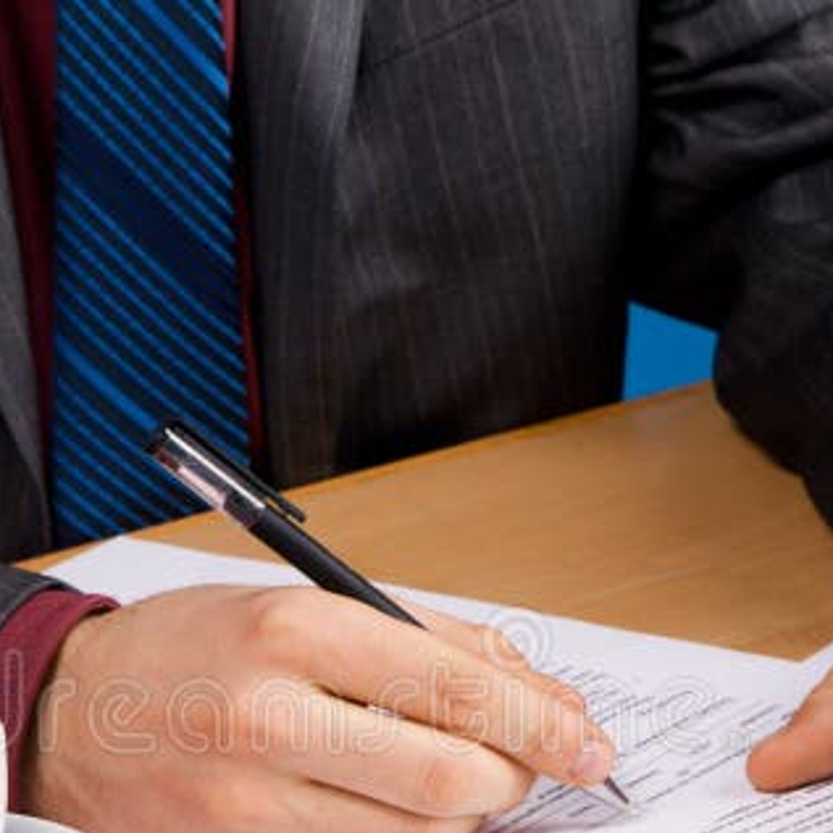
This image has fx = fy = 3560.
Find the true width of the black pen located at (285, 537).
1.2 centimeters.
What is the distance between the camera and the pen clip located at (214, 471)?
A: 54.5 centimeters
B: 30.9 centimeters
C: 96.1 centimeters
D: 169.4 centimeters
C
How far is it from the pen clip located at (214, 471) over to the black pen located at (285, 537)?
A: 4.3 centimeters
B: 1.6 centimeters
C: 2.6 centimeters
C
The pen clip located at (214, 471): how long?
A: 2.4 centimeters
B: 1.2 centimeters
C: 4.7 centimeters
C
